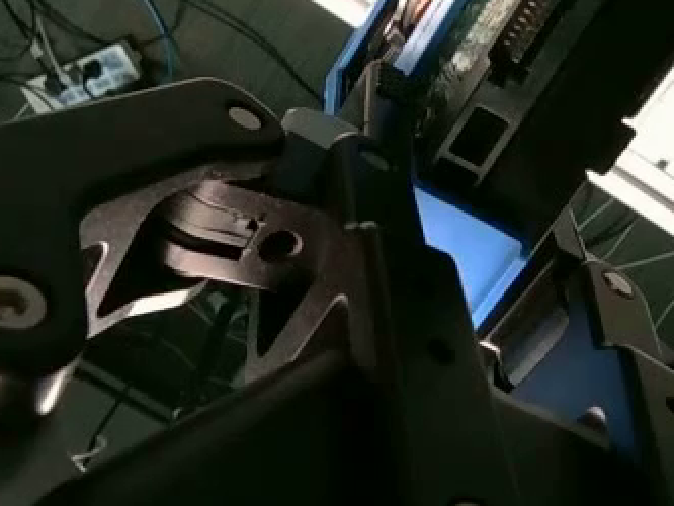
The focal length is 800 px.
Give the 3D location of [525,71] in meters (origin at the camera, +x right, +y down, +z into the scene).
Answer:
(0.030, -0.029, 0.124)

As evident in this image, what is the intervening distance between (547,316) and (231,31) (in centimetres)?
136.5

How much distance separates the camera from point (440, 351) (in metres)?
0.09

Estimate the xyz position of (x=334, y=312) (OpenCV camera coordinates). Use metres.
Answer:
(0.000, 0.007, 0.098)

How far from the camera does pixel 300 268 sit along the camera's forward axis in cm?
11.7

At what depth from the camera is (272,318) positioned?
11.5 cm

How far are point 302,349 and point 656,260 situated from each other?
161.1 centimetres

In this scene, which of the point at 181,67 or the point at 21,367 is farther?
the point at 181,67

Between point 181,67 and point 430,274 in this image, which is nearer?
point 430,274

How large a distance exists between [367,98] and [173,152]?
0.06 meters

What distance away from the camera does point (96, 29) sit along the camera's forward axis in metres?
1.44

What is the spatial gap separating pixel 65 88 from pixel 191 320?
57.4 cm

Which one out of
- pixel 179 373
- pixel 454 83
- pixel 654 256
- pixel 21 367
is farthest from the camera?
pixel 179 373

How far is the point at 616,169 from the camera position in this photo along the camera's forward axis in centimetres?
57.2

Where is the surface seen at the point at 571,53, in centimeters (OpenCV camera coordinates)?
(3.6, -3.1, 12.1)

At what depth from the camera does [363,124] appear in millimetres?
141

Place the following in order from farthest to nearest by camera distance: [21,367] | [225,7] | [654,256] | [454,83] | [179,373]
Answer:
[179,373]
[654,256]
[225,7]
[454,83]
[21,367]

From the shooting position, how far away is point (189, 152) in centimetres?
10.1

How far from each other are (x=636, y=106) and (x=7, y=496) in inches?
4.04

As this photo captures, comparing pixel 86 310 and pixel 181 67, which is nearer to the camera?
pixel 86 310

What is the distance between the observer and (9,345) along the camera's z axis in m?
0.07

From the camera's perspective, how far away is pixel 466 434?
79mm

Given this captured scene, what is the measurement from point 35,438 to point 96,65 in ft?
4.89
